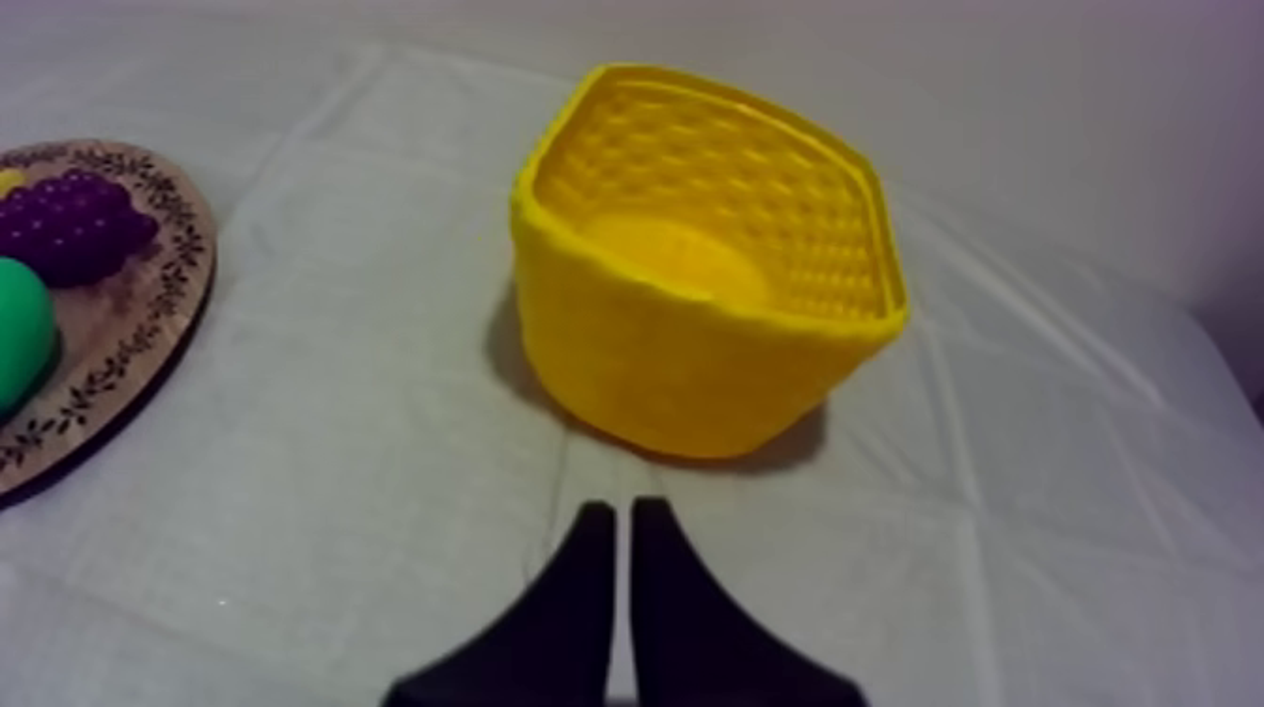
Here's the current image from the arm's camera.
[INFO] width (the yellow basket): 6.3 in.
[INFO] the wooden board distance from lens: 11.7 in.
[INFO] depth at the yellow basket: 18.5 in.
